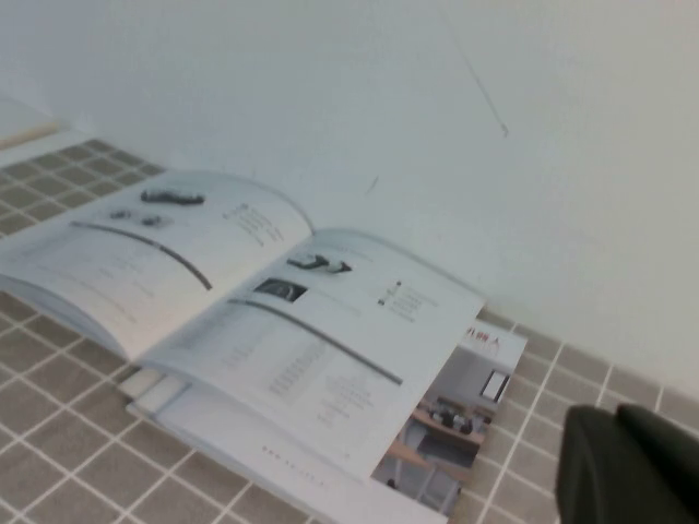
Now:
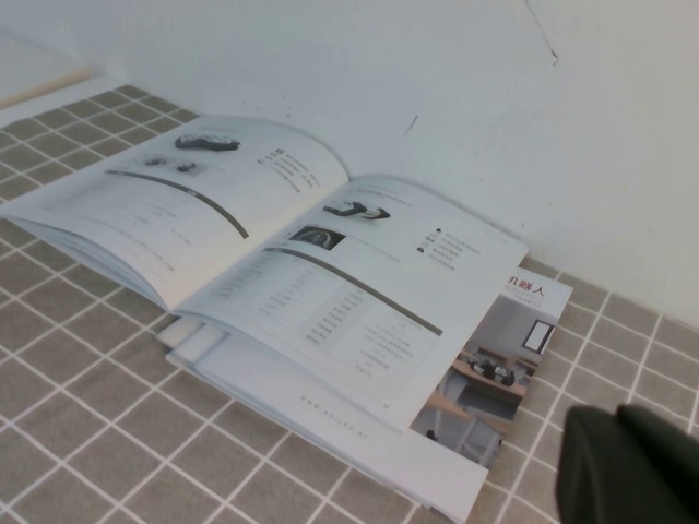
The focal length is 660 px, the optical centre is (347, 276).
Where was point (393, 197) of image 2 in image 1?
[355, 251]
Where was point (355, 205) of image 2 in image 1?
[318, 259]
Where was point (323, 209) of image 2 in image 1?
[287, 262]
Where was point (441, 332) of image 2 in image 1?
[402, 381]
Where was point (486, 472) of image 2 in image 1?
[446, 520]
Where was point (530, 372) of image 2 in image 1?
[487, 421]
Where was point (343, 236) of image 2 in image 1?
[306, 288]
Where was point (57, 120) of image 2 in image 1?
[23, 172]
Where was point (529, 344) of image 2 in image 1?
[486, 393]
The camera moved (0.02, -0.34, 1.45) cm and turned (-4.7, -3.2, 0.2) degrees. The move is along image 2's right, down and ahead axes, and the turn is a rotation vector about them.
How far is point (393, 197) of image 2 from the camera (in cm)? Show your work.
Same point in image 1: (355, 251)
Lens distortion: small
Without the rotation = (355, 251) rotated by (4.7, 3.2, -0.2) degrees = (392, 196)
Parallax in x = 392 − 393 = -1 px, too small to triangulate
Depth by eye ≈ 67.3 cm
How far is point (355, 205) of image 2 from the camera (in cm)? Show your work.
Same point in image 1: (318, 259)
Lens distortion: small
Without the rotation = (318, 259) rotated by (4.7, 3.2, -0.2) degrees = (355, 205)
Parallax in x = 355 − 355 = 0 px, too small to triangulate
Depth by eye ≈ 65.9 cm
